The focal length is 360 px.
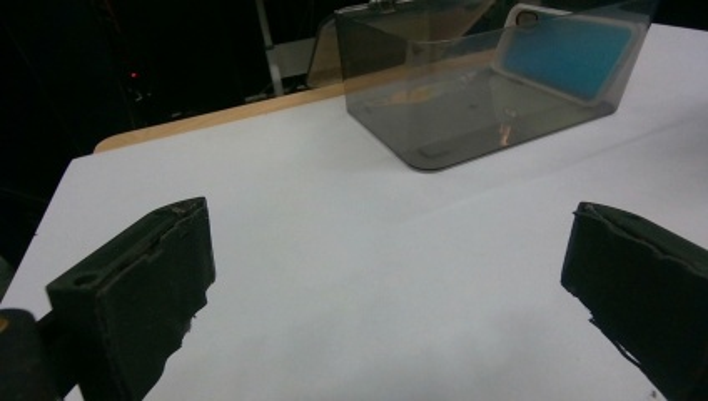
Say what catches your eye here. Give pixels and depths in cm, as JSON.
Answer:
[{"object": "phone", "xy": [575, 52], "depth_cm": 27.5}]

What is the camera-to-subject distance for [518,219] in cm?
23.5

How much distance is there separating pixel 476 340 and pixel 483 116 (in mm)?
170

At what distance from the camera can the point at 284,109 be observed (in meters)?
0.42

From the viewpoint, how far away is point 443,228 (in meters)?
0.23

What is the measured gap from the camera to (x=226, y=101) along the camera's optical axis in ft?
5.45

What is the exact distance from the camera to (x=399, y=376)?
0.530ft

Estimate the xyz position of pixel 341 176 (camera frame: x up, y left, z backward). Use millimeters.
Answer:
(20, 10, -296)

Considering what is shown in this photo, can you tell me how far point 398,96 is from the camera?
0.896ft

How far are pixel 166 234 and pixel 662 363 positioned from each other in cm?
9.8

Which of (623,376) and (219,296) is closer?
(623,376)

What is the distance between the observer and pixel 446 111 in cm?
25.8

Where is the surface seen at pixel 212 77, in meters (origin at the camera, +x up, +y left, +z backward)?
(0.543, 0.623, -1.591)

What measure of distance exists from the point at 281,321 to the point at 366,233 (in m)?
0.08

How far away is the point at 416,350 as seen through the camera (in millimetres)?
171

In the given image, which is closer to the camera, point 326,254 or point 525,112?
point 326,254

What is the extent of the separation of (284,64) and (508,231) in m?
1.64

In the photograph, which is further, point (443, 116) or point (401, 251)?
point (443, 116)
